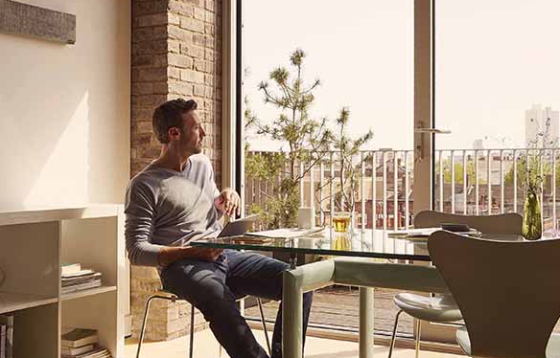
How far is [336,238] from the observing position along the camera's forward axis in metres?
2.87

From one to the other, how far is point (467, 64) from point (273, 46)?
1.40m

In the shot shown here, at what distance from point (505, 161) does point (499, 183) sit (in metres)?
0.21

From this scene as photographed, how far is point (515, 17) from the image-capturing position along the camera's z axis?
4207 mm

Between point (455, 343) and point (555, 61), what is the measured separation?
169cm

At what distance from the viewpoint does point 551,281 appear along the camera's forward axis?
202 centimetres

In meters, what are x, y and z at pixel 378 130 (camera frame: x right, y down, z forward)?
(0.69, -0.34, 5.39)

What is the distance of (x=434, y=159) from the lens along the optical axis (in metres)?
4.05

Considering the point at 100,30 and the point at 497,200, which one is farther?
the point at 497,200

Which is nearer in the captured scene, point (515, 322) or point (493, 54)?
point (515, 322)

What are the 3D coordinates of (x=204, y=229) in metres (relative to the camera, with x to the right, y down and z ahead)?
(-0.35, 0.23, 3.67)

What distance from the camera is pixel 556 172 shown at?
558 cm

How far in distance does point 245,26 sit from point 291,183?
3.55 feet

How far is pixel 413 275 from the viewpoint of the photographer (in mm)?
2942

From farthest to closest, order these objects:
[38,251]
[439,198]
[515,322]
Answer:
1. [439,198]
2. [38,251]
3. [515,322]

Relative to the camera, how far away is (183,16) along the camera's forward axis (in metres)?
4.46

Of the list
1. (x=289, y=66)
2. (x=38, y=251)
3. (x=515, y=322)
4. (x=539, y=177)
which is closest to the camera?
(x=515, y=322)

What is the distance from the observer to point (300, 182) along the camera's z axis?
5.54 m

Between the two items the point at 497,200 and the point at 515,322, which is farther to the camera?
the point at 497,200

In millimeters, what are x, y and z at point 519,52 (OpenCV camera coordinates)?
(1373, -730, 4309)

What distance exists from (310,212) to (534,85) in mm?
1938

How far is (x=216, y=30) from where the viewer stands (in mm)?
4733

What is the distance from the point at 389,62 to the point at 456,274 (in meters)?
3.28
